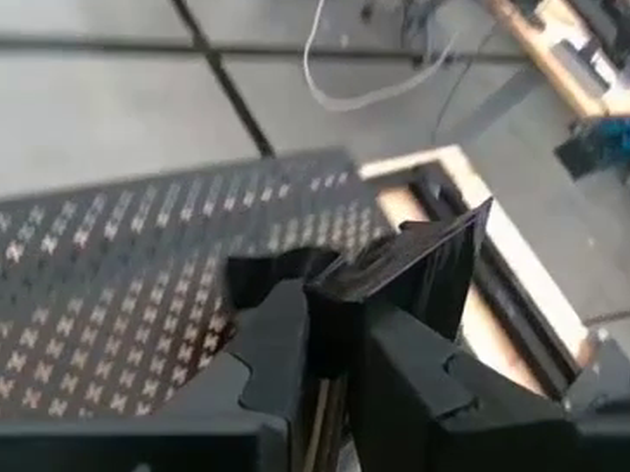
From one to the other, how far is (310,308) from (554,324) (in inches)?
28.38

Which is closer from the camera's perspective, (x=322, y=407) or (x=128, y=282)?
(x=322, y=407)

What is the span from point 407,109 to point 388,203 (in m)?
2.157

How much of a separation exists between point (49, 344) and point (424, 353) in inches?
7.90

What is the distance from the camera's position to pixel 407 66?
295.4 cm

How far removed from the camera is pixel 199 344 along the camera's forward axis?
27.4 centimetres

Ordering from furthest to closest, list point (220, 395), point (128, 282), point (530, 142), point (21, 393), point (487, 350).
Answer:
point (530, 142) > point (487, 350) > point (128, 282) > point (21, 393) > point (220, 395)

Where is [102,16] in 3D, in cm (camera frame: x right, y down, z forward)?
(-71.6, -74.3, 180.8)

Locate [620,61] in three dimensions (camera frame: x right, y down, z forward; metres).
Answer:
(1.130, -0.651, 2.125)

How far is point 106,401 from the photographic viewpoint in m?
0.231

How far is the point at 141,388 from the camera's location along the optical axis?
24.4cm

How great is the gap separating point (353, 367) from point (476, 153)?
295.3 cm

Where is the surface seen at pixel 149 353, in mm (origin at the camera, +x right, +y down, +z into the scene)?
(-76, 54, 254)

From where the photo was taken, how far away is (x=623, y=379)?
718 millimetres

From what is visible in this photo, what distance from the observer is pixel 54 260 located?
249 millimetres

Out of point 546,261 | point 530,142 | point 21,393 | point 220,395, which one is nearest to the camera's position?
point 220,395

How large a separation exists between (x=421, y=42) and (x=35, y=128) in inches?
90.67

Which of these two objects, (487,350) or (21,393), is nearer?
(21,393)

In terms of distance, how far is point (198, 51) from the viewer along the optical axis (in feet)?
6.602

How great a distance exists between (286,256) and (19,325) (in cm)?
13.0

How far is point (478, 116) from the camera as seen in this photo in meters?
2.215

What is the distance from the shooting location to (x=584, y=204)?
338.9 centimetres

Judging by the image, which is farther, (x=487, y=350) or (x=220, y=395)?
(x=487, y=350)
